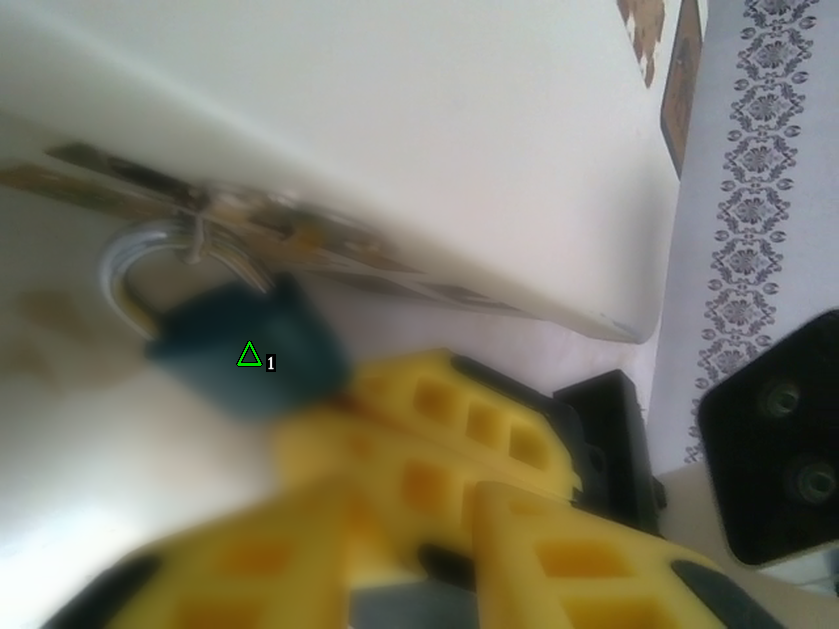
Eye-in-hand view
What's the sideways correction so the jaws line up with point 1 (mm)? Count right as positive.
-24
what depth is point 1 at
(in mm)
74
